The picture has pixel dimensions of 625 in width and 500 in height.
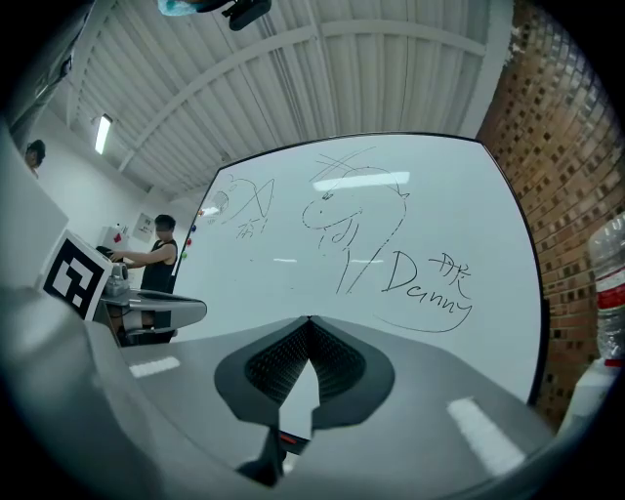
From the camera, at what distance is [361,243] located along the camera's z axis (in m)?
0.309

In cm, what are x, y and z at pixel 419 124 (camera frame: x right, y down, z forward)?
(115.6, -129.2, 108.5)

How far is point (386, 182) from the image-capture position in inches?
13.47

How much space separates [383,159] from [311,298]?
1.395ft

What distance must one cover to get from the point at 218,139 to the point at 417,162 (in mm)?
2303

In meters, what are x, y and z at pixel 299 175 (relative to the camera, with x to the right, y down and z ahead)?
(-0.036, -0.224, 0.441)

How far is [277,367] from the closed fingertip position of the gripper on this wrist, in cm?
4.2

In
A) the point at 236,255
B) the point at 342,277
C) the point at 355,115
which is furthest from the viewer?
the point at 355,115

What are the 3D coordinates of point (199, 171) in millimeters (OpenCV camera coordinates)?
(-1982, -1329, 2100)

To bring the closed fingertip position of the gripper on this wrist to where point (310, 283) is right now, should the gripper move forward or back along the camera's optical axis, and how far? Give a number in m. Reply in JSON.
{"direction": "forward", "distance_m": 0.205}

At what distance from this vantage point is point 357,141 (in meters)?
0.425

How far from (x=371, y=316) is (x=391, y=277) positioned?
3.35 inches

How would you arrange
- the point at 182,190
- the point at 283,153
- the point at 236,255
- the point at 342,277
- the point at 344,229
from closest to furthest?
the point at 342,277 → the point at 344,229 → the point at 236,255 → the point at 283,153 → the point at 182,190

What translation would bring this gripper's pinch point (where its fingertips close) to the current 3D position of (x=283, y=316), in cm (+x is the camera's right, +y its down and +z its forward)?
(-5.2, 10.3, 19.5)

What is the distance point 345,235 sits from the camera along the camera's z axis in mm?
326

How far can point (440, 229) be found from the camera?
0.862ft

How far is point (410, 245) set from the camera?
0.275 metres

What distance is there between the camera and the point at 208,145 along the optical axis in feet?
5.282

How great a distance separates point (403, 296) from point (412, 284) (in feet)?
0.096

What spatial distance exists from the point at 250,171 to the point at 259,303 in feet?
1.652

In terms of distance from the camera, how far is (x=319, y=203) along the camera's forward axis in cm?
37.7

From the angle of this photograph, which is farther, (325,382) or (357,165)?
(357,165)

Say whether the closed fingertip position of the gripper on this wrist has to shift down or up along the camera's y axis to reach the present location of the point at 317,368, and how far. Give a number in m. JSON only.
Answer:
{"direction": "down", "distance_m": 0.038}

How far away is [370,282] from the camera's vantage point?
0.276 metres

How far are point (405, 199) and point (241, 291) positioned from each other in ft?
1.544

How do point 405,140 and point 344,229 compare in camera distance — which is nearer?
point 344,229

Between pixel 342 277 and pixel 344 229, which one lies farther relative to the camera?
pixel 344 229
